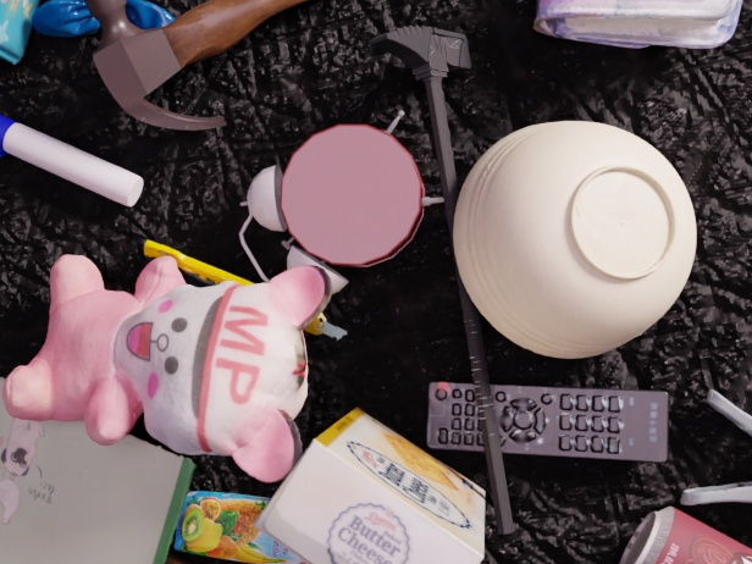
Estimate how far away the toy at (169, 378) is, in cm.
72.1
